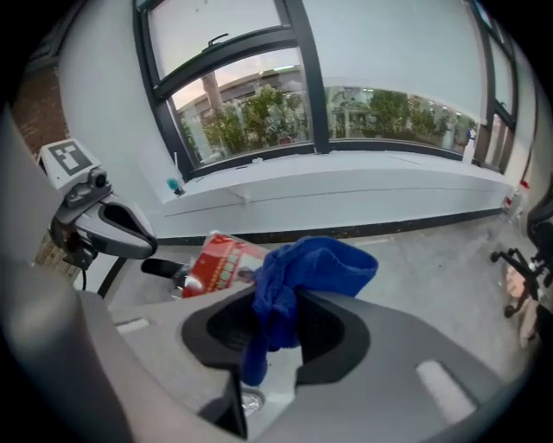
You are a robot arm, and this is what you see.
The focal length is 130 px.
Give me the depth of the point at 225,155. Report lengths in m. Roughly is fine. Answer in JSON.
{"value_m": 0.78}

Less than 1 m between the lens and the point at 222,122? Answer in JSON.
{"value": true}

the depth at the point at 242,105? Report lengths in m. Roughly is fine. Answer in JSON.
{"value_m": 0.58}

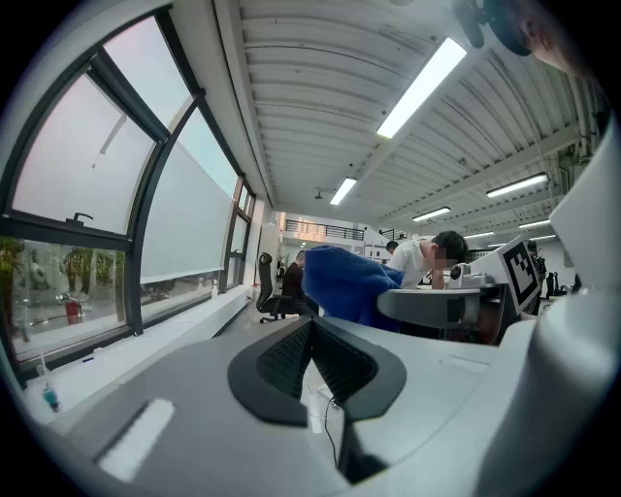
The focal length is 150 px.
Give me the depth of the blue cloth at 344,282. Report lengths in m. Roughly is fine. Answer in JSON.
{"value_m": 0.13}

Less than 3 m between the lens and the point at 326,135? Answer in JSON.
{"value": true}

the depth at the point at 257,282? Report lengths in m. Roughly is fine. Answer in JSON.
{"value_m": 3.07}

